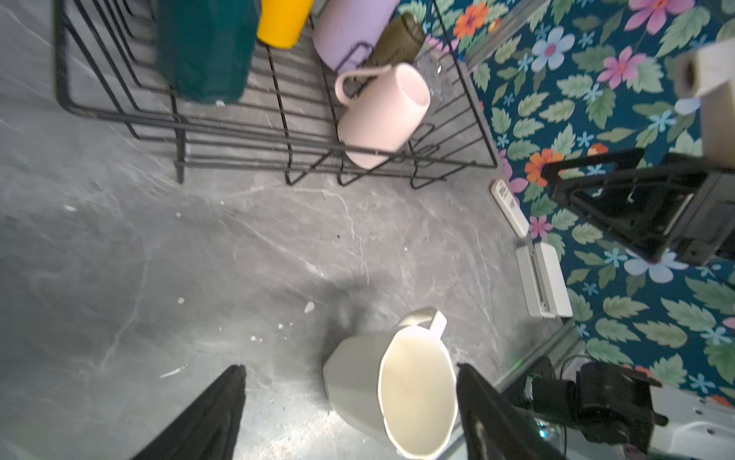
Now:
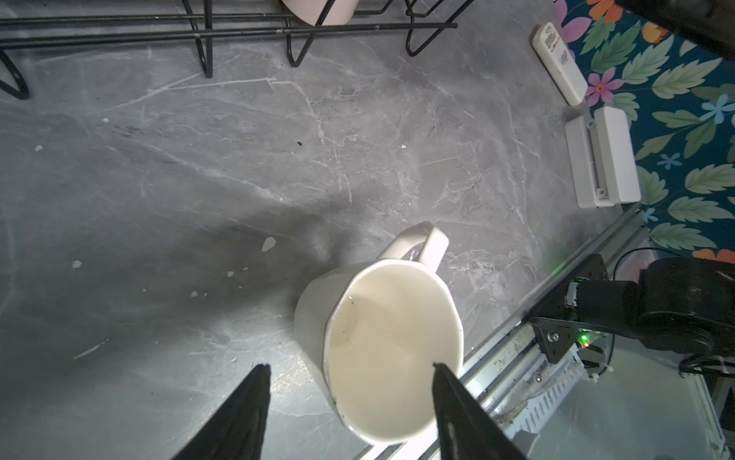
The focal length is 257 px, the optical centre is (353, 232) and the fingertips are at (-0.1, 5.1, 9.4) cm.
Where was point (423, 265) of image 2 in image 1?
[434, 334]
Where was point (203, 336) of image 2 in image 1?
[253, 375]
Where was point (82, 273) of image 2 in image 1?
[183, 308]
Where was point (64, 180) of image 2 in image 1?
[188, 239]
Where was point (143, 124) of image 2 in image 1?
[244, 208]
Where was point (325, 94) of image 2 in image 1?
[357, 205]
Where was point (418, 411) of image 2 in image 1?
[433, 440]
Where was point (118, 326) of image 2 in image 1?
[197, 356]
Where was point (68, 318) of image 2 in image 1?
[165, 342]
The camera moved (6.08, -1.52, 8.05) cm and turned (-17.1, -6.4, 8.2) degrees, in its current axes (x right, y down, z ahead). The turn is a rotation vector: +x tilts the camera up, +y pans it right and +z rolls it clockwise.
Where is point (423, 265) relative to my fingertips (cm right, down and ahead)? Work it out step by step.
Same point in image 1: (434, 334)
Lens distortion: small
Corrected for the turn = (434, 334) rotated by (17.1, 6.4, -8.2) degrees = (469, 241)
Disparity in x = 469 − 423 = 46 px
Pixels from centre = 469 − 353 = 116 px
Depth = (focal length × move right − pixels from centre × move ahead) / disparity = (257 × 6.08 − 116 × 8.05) / 46 = (1562.56 − 933.8) / 46 = 628.76 / 46 = 13.7 cm
Right of the camera = (x − centre x) × depth / focal length = (423 − 353) × 13.7 / 257 = 3.7 cm
Down from the camera = (y − centre y) × depth / focal length = (265 − 232) × 13.7 / 257 = 1.8 cm
From the fingertips = (right, down, depth) − fingertips = (3.7, 1.8, 13.7) − (-0.1, 5.1, 9.4) = (3.8, -3.3, 4.3) cm
Between the fingers? no
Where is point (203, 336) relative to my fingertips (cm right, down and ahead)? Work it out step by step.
Same point in image 1: (253, 375)
Lens distortion: small
Corrected for the turn = (253, 375) rotated by (17.1, 6.4, -8.2) degrees = (307, 293)
Disparity in x = 307 − 203 = 104 px
Pixels from centre = 307 − 353 = -46 px
Depth = (focal length × move right − pixels from centre × move ahead) / disparity = (257 × 6.08 − (-46) × 8.05) / 104 = (1562.56 − (-370.3)) / 104 = 1932.86 / 104 = 18.6 cm
Right of the camera ≈ -10.8 cm
Down from the camera ≈ 7.0 cm
From the fingertips = (right, down, depth) − fingertips = (-10.8, 7.0, 18.6) − (-0.1, 5.1, 9.4) = (-10.7, 1.9, 9.2) cm
Between the fingers? no
